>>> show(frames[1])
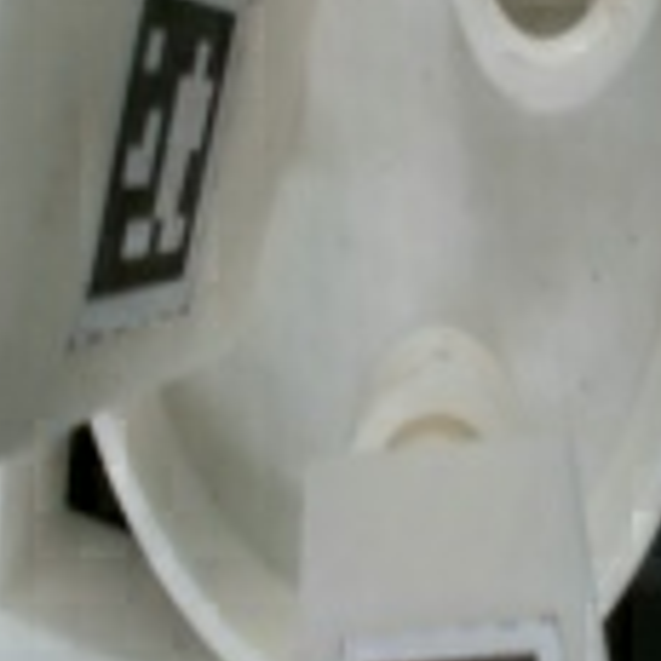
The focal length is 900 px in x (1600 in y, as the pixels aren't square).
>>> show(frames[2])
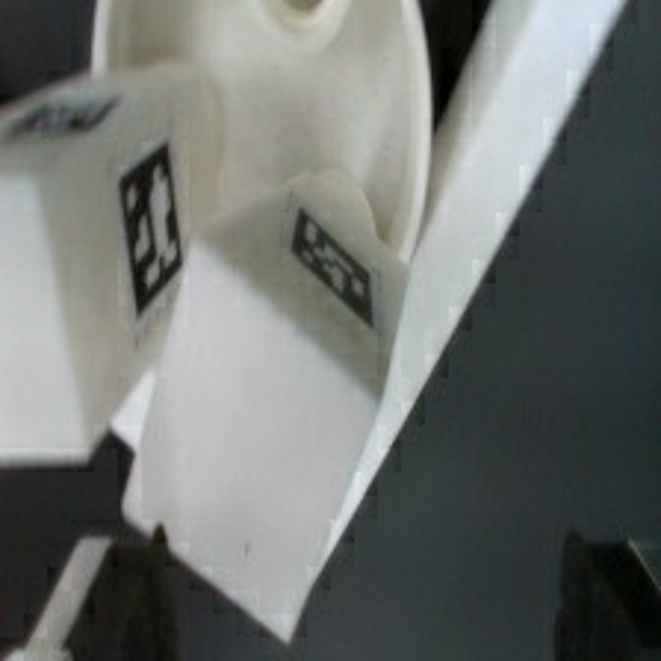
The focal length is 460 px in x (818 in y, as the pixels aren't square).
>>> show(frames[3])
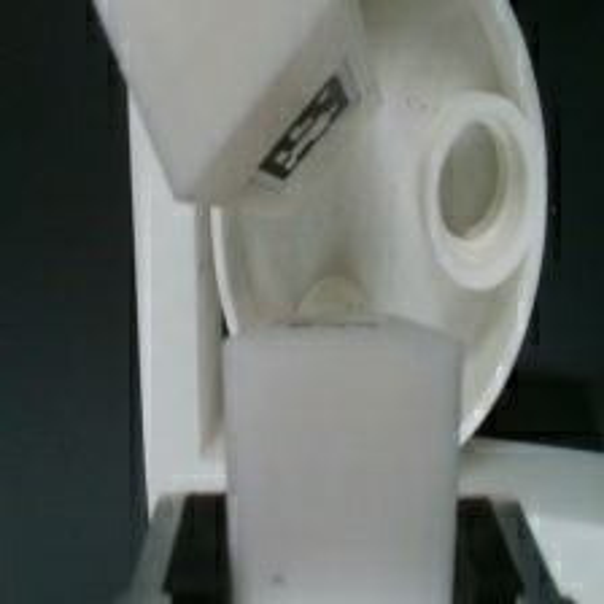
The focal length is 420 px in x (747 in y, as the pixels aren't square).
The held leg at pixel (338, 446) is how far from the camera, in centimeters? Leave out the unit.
5.8
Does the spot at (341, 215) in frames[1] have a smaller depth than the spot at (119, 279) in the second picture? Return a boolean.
false
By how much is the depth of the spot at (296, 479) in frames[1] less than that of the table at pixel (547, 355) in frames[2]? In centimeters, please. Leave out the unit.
3.7
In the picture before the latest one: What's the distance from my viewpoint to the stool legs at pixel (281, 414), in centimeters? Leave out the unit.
8.3
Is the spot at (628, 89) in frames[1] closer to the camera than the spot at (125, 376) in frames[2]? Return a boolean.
false
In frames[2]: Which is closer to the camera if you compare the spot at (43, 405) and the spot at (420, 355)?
spot at (43, 405)
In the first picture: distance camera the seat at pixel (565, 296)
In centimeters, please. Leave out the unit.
15.3
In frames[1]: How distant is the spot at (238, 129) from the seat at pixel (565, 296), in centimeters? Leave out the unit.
6.2
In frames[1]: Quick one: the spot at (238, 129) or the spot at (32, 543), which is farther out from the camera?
spot at (32, 543)
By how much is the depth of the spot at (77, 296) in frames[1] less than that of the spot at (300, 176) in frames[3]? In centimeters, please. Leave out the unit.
2.6
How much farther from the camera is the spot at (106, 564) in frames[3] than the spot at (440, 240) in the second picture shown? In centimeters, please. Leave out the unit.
4.4
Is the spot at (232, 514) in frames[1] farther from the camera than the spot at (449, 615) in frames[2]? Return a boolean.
false
